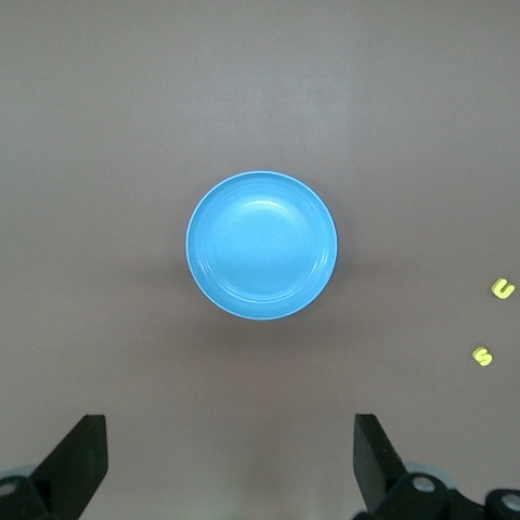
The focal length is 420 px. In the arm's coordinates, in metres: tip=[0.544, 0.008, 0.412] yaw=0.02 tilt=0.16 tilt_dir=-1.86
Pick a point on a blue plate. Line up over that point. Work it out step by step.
Blue plate: pixel (260, 230)
Spot straight below the gripper: (264, 238)
Gap right in the image ≈ -0.006 m
Gap up in the image ≈ 0.011 m
Image right, in the arm's axes = (cos(yaw), sin(yaw)) = (cos(0.02), sin(0.02)) = (1.000, 0.020)
Image up, in the arm's axes = (-sin(yaw), cos(yaw)) = (-0.020, 1.000)
Move = gap right · image right + gap up · image up = -0.006 · (1.000, 0.020) + 0.011 · (-0.020, 1.000) = (-0.006, 0.011) m
New position = tip + move = (0.544, 0.008) + (-0.006, 0.011) = (0.538, 0.019) m
Distance to move = √((-0.006)² + 0.011²) = 0.013 m
Already lined up (within 0.02 m)? 0.013 < 0.02, so yes
